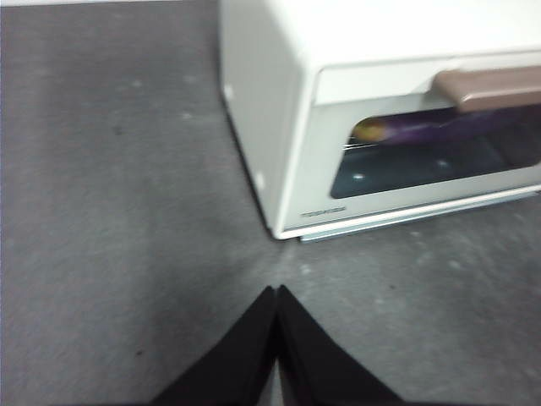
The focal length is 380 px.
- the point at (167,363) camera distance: 29.0 centimeters
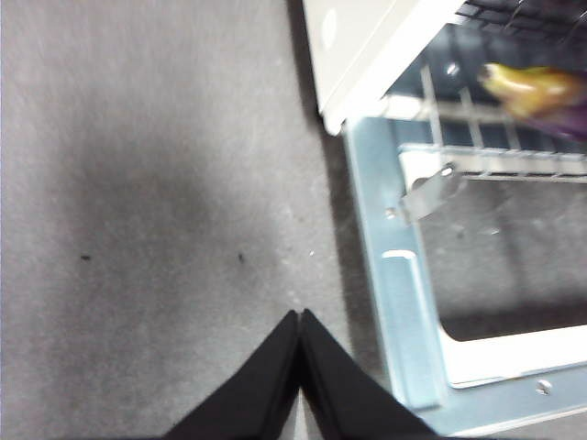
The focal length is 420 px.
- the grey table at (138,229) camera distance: 21.3 centimeters
